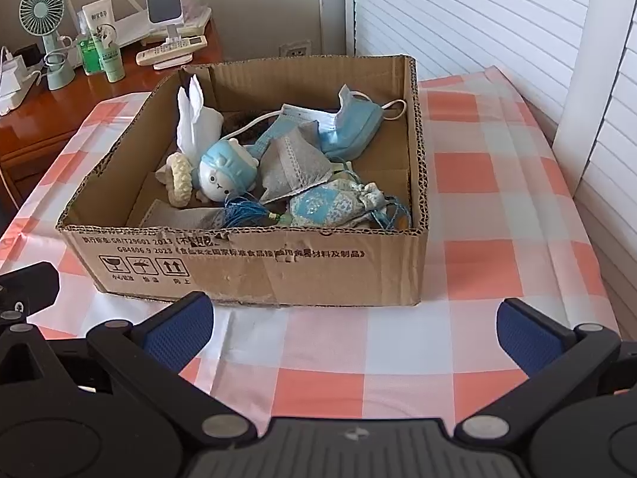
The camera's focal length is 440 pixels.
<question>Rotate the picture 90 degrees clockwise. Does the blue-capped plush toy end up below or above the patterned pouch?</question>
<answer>Above.</answer>
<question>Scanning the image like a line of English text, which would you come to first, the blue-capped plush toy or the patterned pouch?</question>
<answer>The blue-capped plush toy.</answer>
